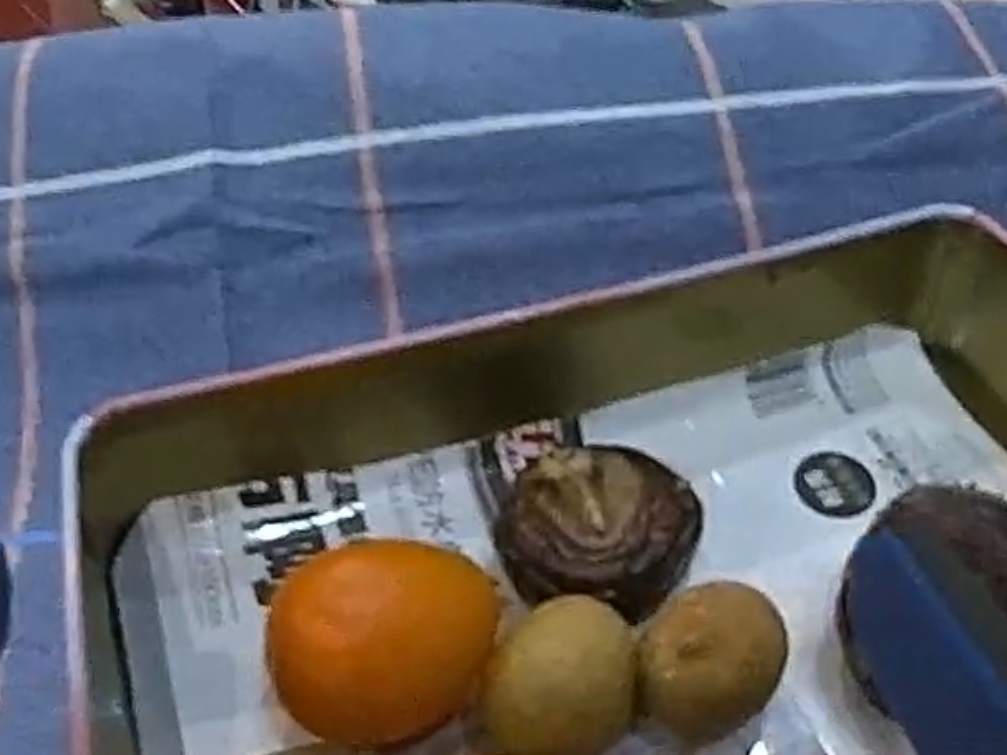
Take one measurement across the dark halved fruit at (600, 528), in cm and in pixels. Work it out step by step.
Physical size ≈ 3.8 cm
Endpoints: (494, 508), (698, 548)
Size in the image = √((698 - 494)² + (548 - 508)²) = 208 px
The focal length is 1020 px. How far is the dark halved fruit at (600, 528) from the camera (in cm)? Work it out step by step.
Distance from the camera = focal length × physical size / size in the image = 1020 × 3.8 / 208 = 18.6 cm
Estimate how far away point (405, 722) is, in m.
0.151
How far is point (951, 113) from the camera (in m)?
0.247
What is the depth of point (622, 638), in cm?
15.2
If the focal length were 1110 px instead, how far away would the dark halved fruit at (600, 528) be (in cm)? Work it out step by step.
Distance from the camera = focal length × physical size / size in the image = 1110 × 3.8 / 208 = 20.3 cm
